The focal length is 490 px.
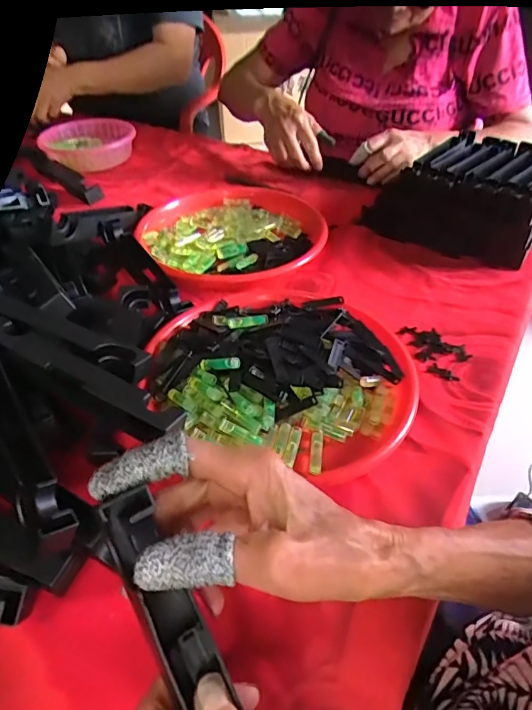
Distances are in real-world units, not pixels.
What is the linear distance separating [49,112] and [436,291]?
2.859 feet

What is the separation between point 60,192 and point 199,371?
0.536 metres

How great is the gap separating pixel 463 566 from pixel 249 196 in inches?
23.17

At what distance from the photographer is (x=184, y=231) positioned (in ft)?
2.179

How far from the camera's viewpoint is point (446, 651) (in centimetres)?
39.2

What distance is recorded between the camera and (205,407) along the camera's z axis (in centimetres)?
40.8

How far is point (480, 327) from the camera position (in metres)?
0.542

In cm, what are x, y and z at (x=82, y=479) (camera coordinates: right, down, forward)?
(-15.0, 10.2, 40.0)

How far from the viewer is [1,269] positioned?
1.828ft

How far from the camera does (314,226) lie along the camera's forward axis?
2.210ft

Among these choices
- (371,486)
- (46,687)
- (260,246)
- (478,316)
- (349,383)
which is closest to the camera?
(46,687)

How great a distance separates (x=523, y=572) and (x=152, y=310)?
0.441 meters

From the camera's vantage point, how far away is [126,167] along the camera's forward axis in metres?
0.857

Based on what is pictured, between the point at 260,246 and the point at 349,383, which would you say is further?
the point at 260,246

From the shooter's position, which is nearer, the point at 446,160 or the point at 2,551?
the point at 2,551

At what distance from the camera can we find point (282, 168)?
81.3cm

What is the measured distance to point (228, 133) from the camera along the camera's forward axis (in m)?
1.945

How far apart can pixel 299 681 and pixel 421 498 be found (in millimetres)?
162

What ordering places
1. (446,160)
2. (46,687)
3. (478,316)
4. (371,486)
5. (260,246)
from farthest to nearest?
(446,160) → (260,246) → (478,316) → (371,486) → (46,687)

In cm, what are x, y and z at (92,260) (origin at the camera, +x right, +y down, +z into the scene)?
(-22.7, -12.4, 64.1)

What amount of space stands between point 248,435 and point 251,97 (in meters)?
0.659

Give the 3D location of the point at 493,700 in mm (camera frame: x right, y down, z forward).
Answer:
(141, 215, 304)
